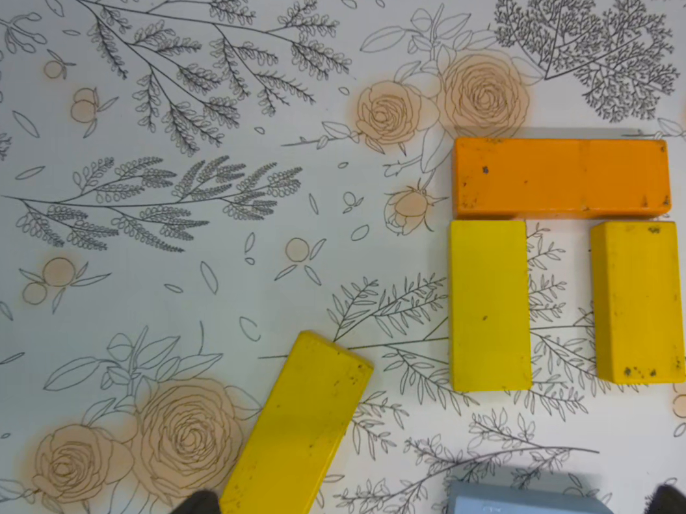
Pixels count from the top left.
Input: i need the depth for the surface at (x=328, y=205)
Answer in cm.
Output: 18.4 cm
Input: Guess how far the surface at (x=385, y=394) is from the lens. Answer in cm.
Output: 17.3 cm
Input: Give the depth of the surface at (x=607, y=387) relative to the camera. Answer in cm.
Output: 16.2 cm
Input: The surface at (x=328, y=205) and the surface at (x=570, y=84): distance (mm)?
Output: 116 mm
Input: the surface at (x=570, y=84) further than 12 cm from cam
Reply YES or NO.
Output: YES
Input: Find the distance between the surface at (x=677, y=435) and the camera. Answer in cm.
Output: 15.6 cm
